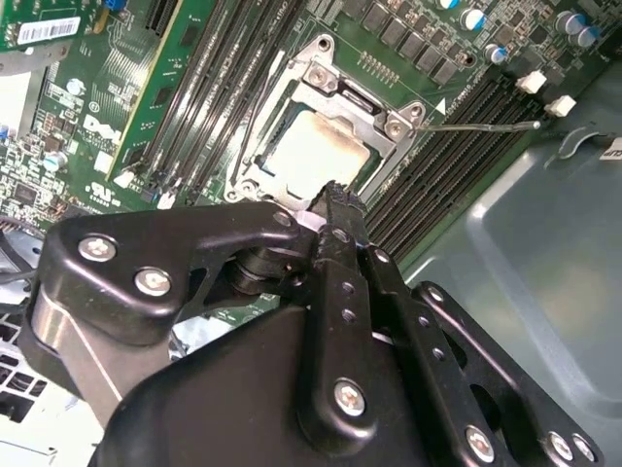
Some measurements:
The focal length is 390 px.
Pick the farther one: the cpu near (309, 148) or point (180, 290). The cpu near (309, 148).
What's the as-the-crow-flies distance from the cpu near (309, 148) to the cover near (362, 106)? About 0.033 metres.
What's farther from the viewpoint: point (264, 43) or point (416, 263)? Point (416, 263).
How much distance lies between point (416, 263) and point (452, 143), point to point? About 0.078 metres.
